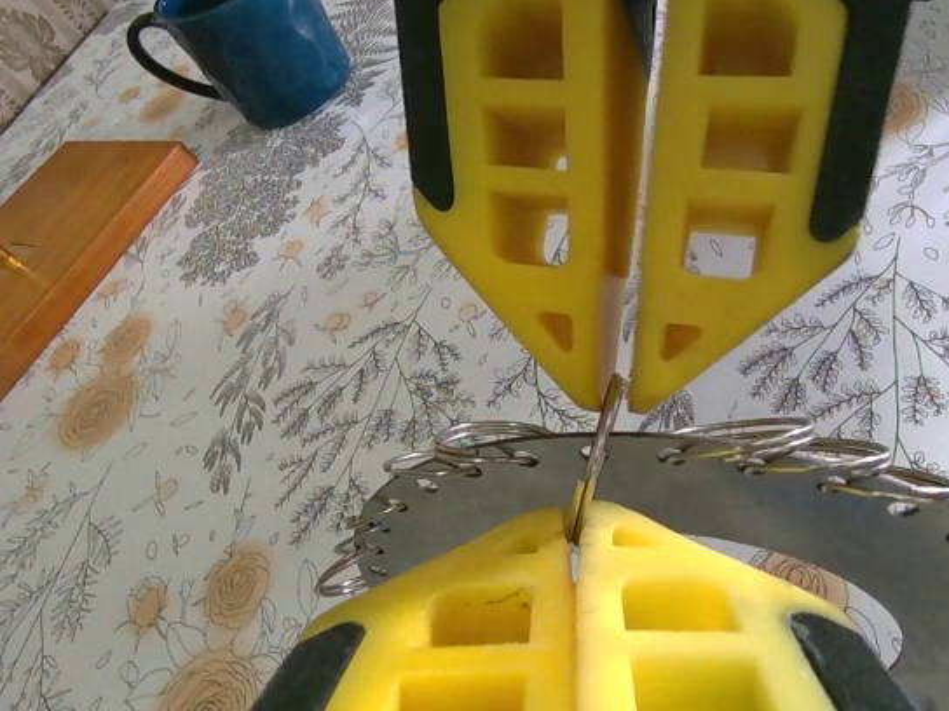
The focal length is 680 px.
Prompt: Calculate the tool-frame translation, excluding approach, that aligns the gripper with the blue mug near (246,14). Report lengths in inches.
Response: 7.2 in to the left / 1.9 in up

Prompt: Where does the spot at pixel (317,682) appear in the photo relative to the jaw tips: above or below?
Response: below

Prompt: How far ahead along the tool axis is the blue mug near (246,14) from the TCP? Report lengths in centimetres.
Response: 34.4 cm

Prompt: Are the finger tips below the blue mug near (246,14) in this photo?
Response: yes

